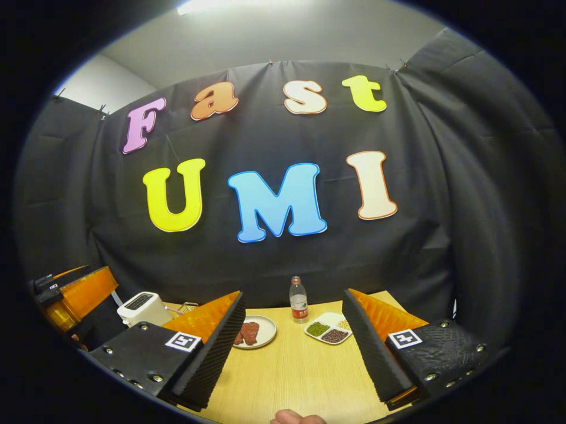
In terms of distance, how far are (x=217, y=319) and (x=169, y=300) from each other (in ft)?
2.94

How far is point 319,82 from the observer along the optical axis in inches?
26.25

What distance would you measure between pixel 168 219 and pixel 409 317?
0.81 m

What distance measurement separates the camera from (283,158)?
686mm

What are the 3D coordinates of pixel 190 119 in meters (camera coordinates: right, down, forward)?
(-0.405, -0.455, 0.663)

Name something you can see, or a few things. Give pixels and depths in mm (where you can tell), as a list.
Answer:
- water bottle (298, 300)
- wooden table (289, 371)
- white toaster (143, 307): 448 mm

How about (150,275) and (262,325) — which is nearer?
(262,325)

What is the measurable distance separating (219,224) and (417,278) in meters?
0.90

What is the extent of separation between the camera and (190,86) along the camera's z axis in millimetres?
650

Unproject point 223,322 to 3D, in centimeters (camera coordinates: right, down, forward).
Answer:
(-3.7, 7.5, 9.3)

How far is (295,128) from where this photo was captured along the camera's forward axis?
0.68 metres

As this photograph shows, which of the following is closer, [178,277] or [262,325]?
[262,325]

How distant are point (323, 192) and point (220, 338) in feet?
2.18

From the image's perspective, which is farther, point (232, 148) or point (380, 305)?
point (232, 148)

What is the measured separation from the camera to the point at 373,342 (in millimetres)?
66

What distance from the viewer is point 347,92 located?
2.180 feet

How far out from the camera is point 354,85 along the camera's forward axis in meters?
0.66

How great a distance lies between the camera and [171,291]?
2.313ft
